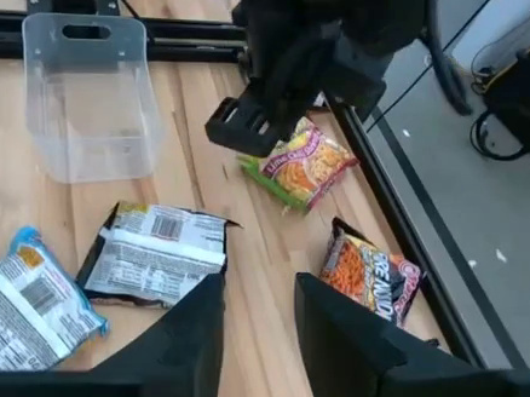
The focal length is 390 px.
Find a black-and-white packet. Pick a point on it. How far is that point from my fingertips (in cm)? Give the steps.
Where the fingertips would meet: pixel (264, 285), depth ≈ 10.9 cm
Black-and-white packet: pixel (157, 255), depth ≈ 38.3 cm
Forward = object depth - fingertip depth = 38.3 - 10.9 = 27.4 cm
Right of the fingertips ≈ -7.7 cm
Down from the fingertips ≈ 1.8 cm
Total distance = √(forward² + right² + down²) = √(27.4² + (-7.7)² + 1.8²) = 28.5 cm
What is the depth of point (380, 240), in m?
0.498
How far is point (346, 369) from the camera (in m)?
0.070
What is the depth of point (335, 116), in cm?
59.5
